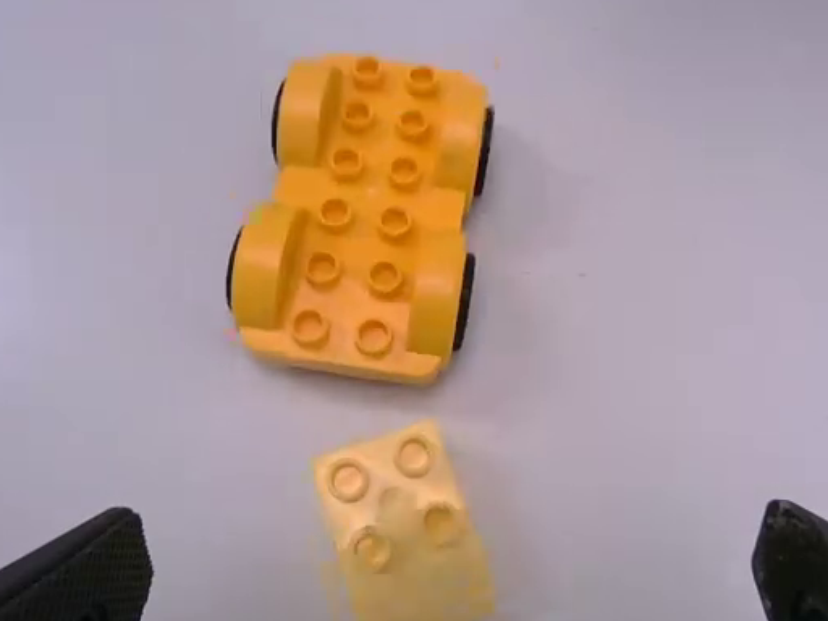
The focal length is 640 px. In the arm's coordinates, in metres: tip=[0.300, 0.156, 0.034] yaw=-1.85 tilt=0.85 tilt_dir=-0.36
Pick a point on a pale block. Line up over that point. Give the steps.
Pale block: at (400, 539)
Going straight down, the gripper lands at: (428, 553)
Error right in the picture ≈ -0.006 m
Error up in the picture ≈ 0.002 m
Picture right, in the arm's axes = (cos(yaw), sin(yaw)) = (cos(-1.85), sin(-1.85)) = (-0.276, -0.961)
Picture up, in the arm's axes = (-sin(yaw), cos(yaw)) = (0.961, -0.276)
Move = error right × picture right + error up × picture up = -0.006 × (-0.276, -0.961) + 0.002 × (0.961, -0.276) = (0.004, 0.005) m
Target = tip + move = (0.300, 0.156) + (0.004, 0.005) = (0.304, 0.161) m
Length of the move = √(0.004² + 0.005²) = 0.006 m
Lined up to begin with (within 0.02 m)? 0.006 < 0.02, so yes
